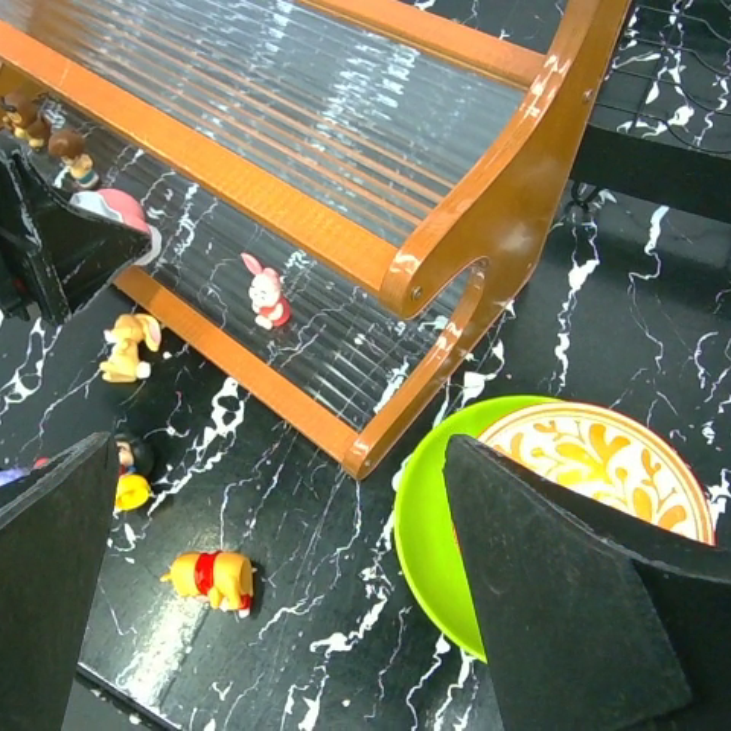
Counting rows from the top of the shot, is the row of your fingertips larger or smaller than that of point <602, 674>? smaller
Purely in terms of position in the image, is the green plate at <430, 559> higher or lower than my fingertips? lower
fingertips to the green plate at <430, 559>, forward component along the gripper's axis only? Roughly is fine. approx. 5cm
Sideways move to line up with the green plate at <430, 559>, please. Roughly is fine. right: 8cm
